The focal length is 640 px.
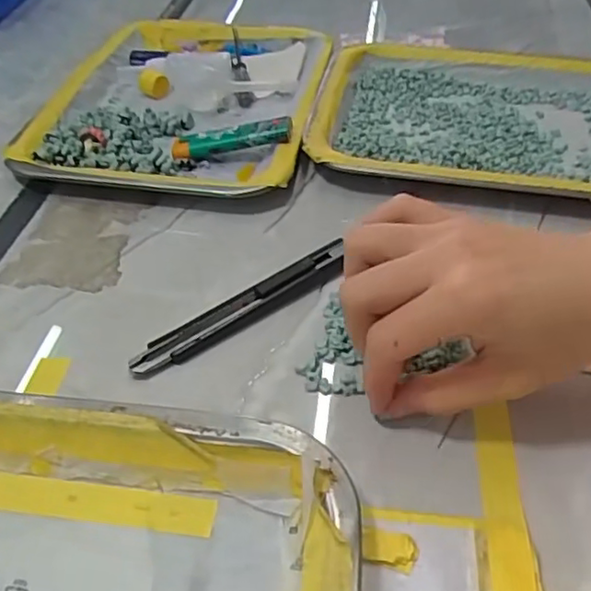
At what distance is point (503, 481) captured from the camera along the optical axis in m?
0.259

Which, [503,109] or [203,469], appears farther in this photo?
[503,109]

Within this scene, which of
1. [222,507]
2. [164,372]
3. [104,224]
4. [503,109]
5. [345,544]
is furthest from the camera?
[503,109]

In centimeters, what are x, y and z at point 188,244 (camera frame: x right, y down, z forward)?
(-6.3, -3.0, 37.3)

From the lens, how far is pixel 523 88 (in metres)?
0.519

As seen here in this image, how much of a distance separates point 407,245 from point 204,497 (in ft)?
0.416

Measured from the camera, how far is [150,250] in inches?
14.52

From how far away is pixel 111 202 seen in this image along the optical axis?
0.407 metres

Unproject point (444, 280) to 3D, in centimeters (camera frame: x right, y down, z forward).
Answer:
(5.4, -0.6, 23.2)

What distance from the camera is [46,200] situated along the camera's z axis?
0.408m

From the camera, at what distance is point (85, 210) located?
40.2 cm

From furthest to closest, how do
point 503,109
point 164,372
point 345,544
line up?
point 503,109 → point 164,372 → point 345,544

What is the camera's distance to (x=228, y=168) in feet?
1.445

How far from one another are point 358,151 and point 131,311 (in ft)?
0.627

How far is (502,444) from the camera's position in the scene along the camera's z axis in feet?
0.889

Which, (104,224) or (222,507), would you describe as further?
(104,224)

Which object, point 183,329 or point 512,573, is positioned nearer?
point 512,573

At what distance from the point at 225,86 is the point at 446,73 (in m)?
0.183

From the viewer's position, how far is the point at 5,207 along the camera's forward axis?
1.329 ft

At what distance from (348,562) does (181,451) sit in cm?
7.7

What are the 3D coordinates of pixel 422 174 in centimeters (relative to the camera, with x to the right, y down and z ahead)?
(7.8, -7.5, 39.5)

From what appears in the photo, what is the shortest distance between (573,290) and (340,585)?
12.9 centimetres

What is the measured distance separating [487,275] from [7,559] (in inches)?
7.80
